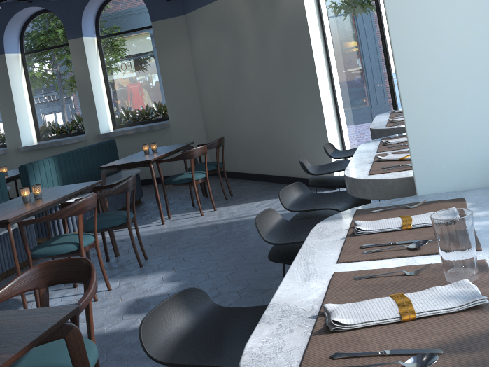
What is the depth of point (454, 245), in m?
1.17
